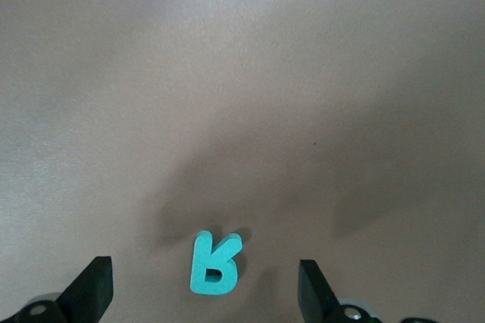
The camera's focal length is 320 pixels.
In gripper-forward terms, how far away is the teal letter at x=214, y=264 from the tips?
Approx. 0.006 m.
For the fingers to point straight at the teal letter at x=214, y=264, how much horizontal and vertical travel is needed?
It needs 0.004 m to the right and 0.003 m up.
